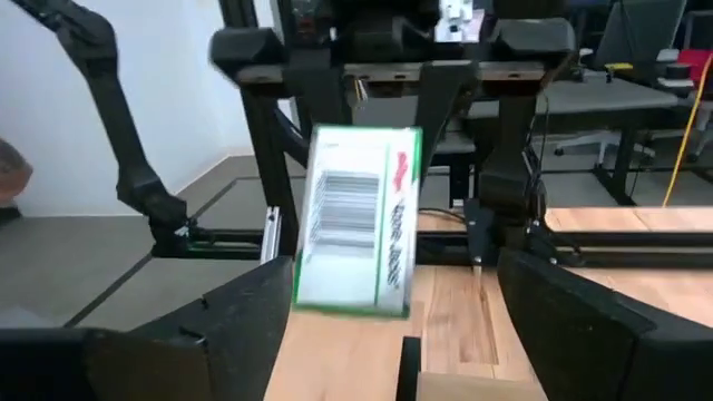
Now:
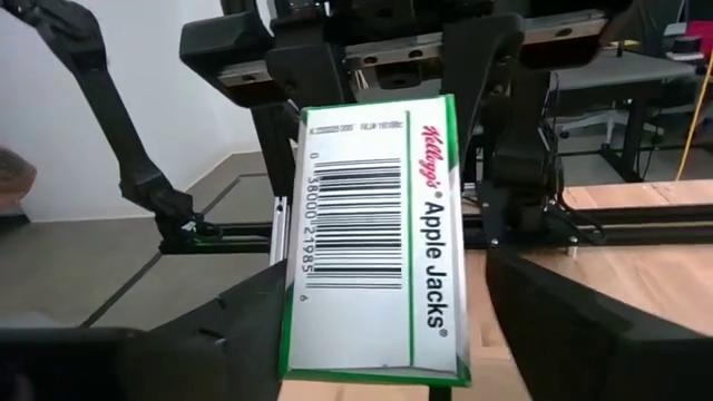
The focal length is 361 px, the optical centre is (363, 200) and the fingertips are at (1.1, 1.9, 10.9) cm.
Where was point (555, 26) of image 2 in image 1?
[507, 70]
